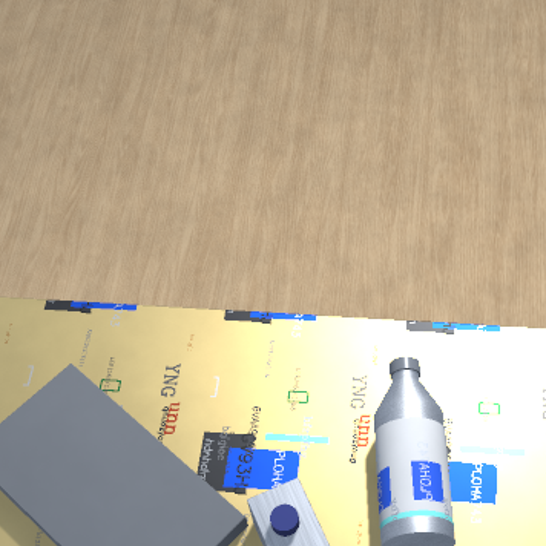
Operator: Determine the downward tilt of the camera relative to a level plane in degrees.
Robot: 55°.
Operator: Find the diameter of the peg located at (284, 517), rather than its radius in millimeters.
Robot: 25 millimetres.
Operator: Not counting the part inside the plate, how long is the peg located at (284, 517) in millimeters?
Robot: 13 millimetres.
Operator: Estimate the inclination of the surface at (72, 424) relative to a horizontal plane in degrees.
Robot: 0°.
